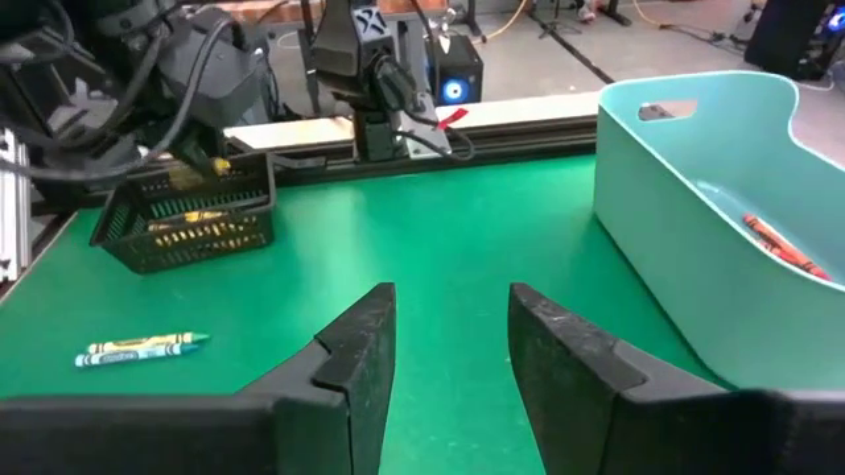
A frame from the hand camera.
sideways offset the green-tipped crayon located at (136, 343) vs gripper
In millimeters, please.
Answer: Close to 231 mm left.
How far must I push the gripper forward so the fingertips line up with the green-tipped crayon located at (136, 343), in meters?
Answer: 0.184 m forward.
